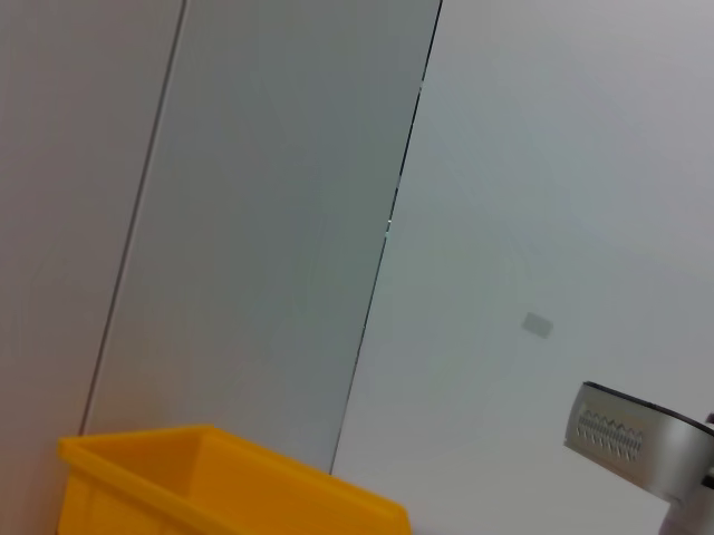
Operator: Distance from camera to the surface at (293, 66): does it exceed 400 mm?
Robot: yes
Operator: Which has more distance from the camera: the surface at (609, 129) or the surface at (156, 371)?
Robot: The surface at (609, 129), by depth.
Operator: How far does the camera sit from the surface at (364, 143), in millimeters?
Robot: 712 mm, roughly.
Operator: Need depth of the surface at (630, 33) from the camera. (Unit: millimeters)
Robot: The camera is 715 mm from the surface at (630, 33).
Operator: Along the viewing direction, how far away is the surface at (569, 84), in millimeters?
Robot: Roughly 735 mm from the viewpoint.
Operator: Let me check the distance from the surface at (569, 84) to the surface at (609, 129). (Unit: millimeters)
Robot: They're about 67 mm apart.
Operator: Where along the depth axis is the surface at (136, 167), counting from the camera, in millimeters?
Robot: The camera is 457 mm from the surface at (136, 167).
